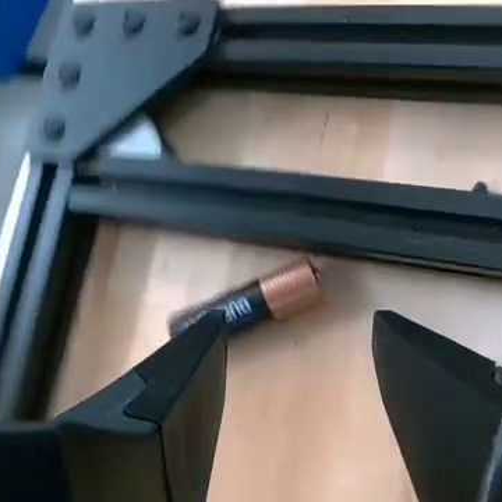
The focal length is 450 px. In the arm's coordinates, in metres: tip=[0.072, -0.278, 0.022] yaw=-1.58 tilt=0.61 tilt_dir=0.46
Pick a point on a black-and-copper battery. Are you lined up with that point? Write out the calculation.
Black-and-copper battery: pixel (285, 292)
Spot straight below the gripper: (331, 328)
Error right in the picture ≈ -0.012 m
Error up in the picture ≈ 0.010 m
Picture right, in the arm's axes = (cos(yaw), sin(yaw)) = (cos(-1.58), sin(-1.58)) = (-0.009, -1.000)
Picture up, in the arm's axes = (-sin(yaw), cos(yaw)) = (1.000, -0.009)
Move = error right × picture right + error up × picture up = -0.012 × (-0.009, -1.000) + 0.010 × (1.000, -0.009) = (0.010, 0.012) m
New position = tip + move = (0.072, -0.278) + (0.010, 0.012) = (0.082, -0.266) m
Length of the move = √(0.010² + 0.012²) = 0.016 m
Lined up (within 0.02 m)? 0.016 < 0.02, so yes
